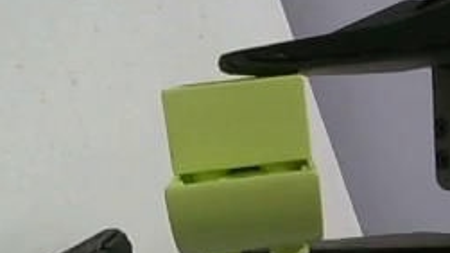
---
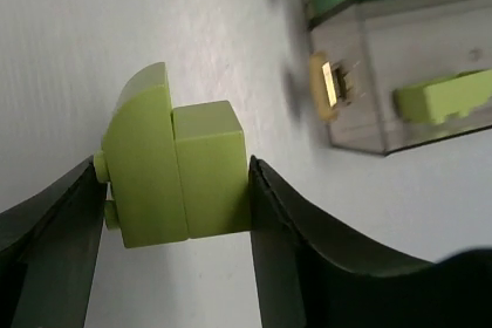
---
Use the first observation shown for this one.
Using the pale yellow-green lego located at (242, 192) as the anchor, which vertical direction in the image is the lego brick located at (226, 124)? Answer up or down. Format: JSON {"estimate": "up"}
